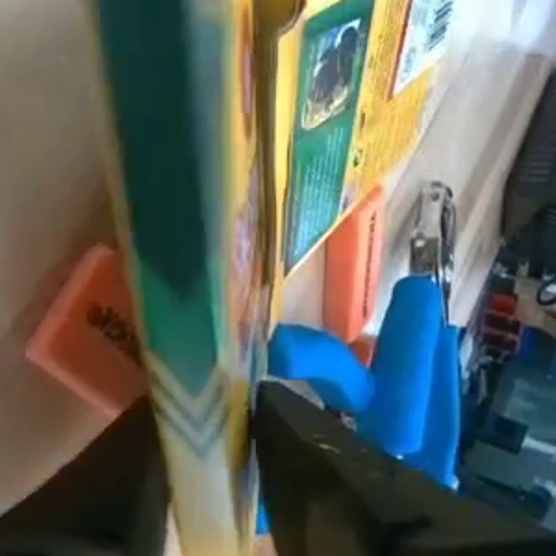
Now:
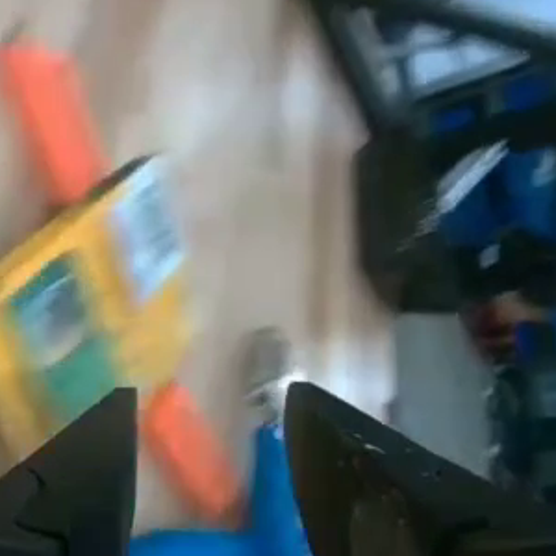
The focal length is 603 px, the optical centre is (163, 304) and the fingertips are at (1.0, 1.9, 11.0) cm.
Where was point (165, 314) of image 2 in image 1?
[407, 110]
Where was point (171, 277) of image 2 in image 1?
[427, 71]
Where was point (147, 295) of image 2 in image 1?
[407, 81]
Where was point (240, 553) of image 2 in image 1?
[363, 383]
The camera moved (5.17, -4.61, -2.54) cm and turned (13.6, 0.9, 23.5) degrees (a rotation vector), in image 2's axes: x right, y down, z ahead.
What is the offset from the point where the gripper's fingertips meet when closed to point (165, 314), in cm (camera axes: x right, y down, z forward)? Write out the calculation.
Match in image 1: (407, 110)
Lens distortion: small
Without the rotation = (407, 110) rotated by (-13.6, -0.9, -23.5) degrees = (319, 184)
Shift in x = 319 - 165 = 154 px
Pixels from centre = 319 - 163 = 156 px
Depth = (focal length * move right - pixels from centre * move ahead) / shift = (603 * 5.17 - 156 * (-2.54)) / 154 = (3117.51 - (-396.24)) / 154 = 3513.75 / 154 = 22.8 cm
Right of the camera = (x - centre x) * depth / focal length = (165 - 163) * 22.8 / 603 = 0.1 cm
Down from the camera = (y - centre y) * depth / focal length = (314 - 304) * 22.8 / 603 = 0.4 cm
From the fingertips = (right, down, depth) - fingertips = (0.1, 0.4, 22.8) - (1.0, 1.9, 11.0) = (-0.9, -1.5, 11.8) cm
Would the fingertips close on that exact spot? no
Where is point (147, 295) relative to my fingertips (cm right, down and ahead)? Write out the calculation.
Match in image 1: (407, 81)
Lens distortion: small
Without the rotation = (407, 81) rotated by (-13.6, -0.9, -23.5) degrees = (306, 161)
Shift in x = 306 - 147 = 159 px
Pixels from centre = 306 - 163 = 143 px
Depth = (focal length * move right - pixels from centre * move ahead) / shift = (603 * 5.17 - 143 * (-2.54)) / 159 = (3117.51 - (-363.22)) / 159 = 3480.73 / 159 = 21.9 cm
Right of the camera = (x - centre x) * depth / focal length = (147 - 163) * 21.9 / 603 = -0.6 cm
Down from the camera = (y - centre y) * depth / focal length = (295 - 304) * 21.9 / 603 = -0.3 cm
From the fingertips = (right, down, depth) - fingertips = (-0.6, -0.3, 21.9) - (1.0, 1.9, 11.0) = (-1.6, -2.2, 10.9) cm
Would the fingertips close on that exact spot? no
